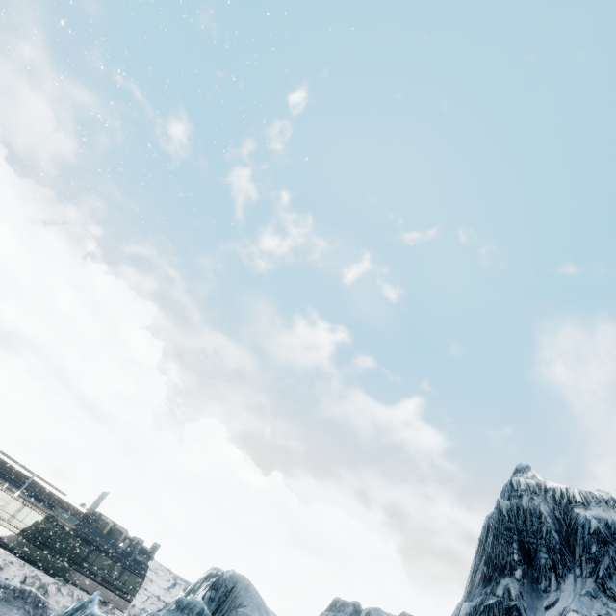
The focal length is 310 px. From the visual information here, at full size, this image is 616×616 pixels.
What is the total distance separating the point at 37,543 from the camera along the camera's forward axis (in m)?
26.3

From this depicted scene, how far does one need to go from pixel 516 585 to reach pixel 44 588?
31.3 meters

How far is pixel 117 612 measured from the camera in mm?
27688

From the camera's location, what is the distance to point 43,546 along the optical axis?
2652 centimetres

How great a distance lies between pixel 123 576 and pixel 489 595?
31.6 meters

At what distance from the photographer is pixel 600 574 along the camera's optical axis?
14.2 metres

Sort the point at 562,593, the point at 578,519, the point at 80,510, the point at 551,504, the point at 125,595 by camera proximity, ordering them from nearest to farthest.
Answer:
the point at 562,593, the point at 578,519, the point at 551,504, the point at 125,595, the point at 80,510

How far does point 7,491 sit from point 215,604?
3163 centimetres

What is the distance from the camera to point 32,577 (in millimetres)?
23312

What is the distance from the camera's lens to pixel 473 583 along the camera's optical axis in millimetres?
17797

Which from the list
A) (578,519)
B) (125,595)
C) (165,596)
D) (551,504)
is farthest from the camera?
(165,596)

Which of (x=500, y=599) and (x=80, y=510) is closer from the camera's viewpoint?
(x=500, y=599)

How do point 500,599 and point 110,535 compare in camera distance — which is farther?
point 110,535

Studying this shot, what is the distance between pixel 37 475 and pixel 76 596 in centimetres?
1389

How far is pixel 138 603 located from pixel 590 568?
42292 mm

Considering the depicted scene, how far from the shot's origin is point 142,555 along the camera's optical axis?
131 feet

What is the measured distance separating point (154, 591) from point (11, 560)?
25748mm

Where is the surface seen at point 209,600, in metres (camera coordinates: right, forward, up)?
(-2.35, 7.35, -6.97)

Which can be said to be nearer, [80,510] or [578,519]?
[578,519]

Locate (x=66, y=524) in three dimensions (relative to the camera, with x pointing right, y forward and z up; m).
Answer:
(-22.14, 28.28, -19.84)

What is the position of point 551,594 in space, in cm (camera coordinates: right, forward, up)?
(1152, 1455, -1352)

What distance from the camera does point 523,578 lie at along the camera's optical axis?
15555 mm

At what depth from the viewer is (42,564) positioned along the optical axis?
1027 inches
